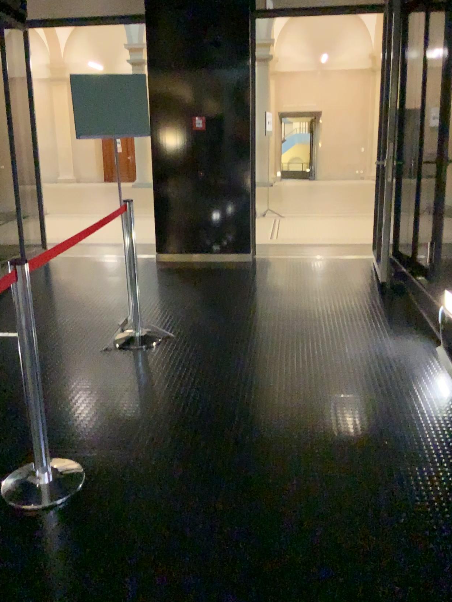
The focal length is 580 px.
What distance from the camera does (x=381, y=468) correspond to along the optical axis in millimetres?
2611

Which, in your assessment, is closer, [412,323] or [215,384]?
[215,384]

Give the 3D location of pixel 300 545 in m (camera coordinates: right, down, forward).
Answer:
(0.27, 0.90, 2.17)

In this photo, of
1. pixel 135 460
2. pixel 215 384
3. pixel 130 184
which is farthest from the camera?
pixel 130 184

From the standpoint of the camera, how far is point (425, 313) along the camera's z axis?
4.03 m

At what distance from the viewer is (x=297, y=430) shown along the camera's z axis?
2964mm

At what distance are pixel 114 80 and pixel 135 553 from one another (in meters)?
2.92

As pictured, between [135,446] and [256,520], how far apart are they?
77 cm

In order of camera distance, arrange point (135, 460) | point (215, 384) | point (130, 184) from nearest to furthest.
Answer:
point (135, 460) < point (215, 384) < point (130, 184)

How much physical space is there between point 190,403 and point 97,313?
131 cm

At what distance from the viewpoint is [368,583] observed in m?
1.99

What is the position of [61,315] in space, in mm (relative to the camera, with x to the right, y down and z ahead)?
(-1165, 104, 4137)

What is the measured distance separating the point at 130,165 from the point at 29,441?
6.62 ft

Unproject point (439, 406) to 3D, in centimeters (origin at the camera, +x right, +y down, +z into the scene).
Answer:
(115, 56, 314)

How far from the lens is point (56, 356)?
376cm

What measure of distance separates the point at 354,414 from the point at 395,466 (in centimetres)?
53

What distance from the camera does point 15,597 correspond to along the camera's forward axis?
1.98m

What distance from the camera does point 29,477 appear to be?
2.55 meters

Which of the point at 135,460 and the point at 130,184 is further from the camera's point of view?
the point at 130,184

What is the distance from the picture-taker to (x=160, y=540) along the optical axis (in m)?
2.23

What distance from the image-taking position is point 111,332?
13.6 feet

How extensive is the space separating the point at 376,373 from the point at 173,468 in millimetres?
1485
